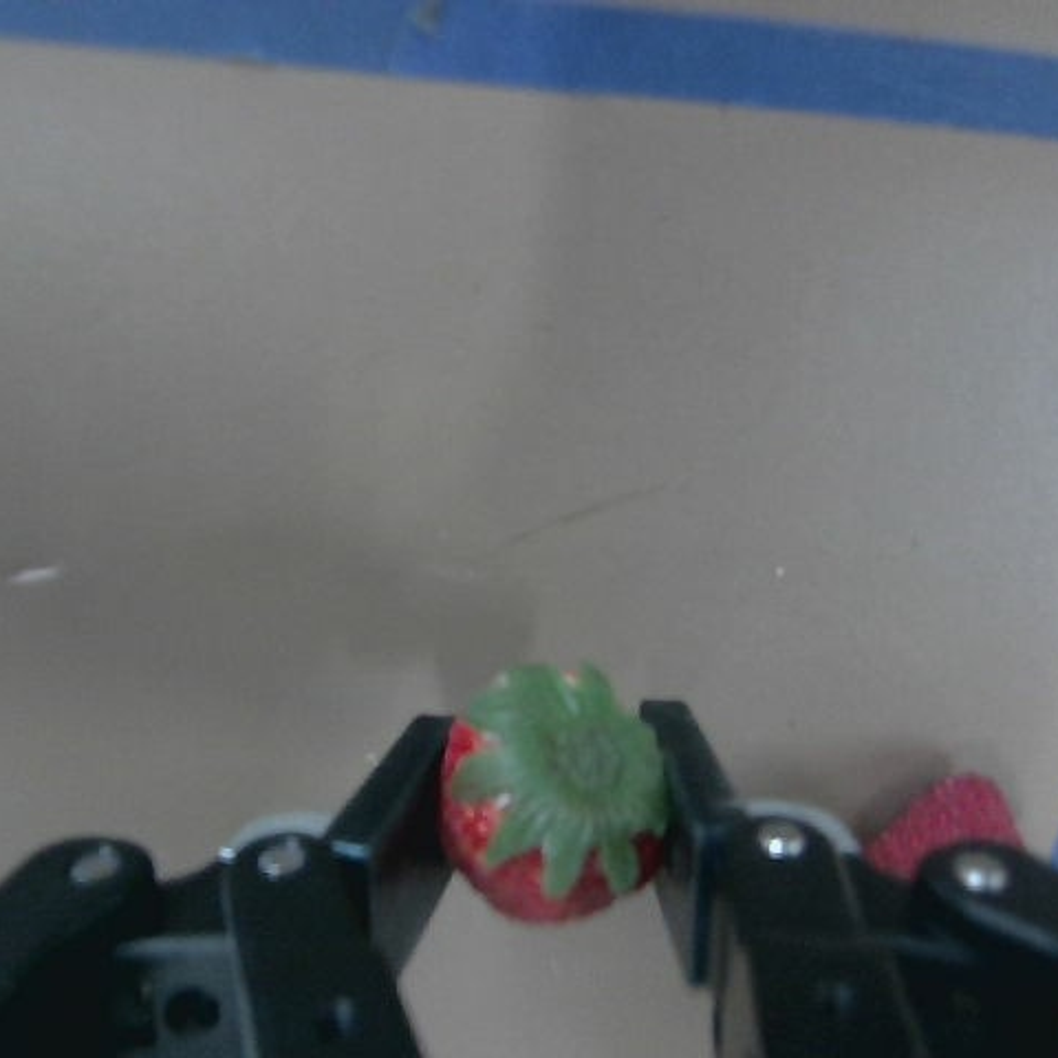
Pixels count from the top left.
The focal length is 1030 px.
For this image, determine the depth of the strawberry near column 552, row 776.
0.129 metres
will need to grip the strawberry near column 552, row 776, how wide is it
0.028 metres
